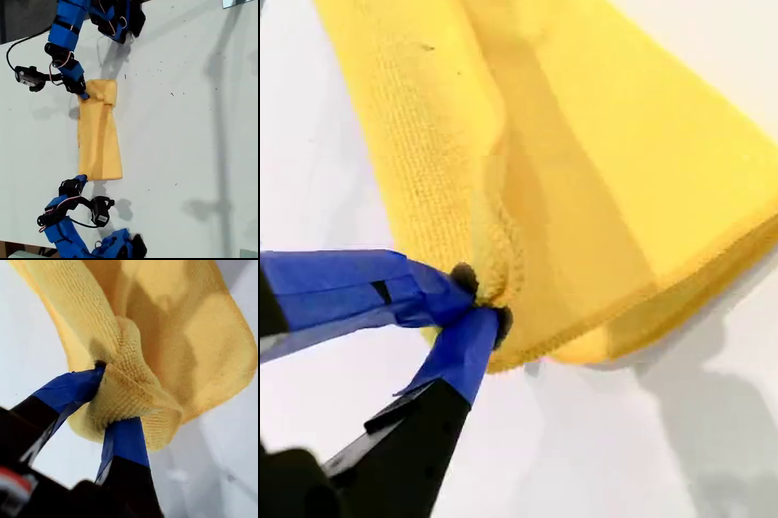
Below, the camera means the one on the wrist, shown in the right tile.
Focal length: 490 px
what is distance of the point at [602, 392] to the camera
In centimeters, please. The point at [602, 392] appears at a camera distance of 21.1 cm.
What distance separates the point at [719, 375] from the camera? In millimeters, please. Along the camera's viewing axis, the point at [719, 375] is 178 mm out.
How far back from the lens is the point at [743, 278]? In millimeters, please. In camera coordinates, the point at [743, 278] has a depth of 174 mm.
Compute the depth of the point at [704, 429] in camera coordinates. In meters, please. In camera coordinates, the point at [704, 429] has a depth of 0.181 m.
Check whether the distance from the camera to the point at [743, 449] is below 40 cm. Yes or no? Yes
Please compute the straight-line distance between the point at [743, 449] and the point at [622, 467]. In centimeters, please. Taking depth into account, the point at [743, 449] and the point at [622, 467] are 5.2 cm apart.
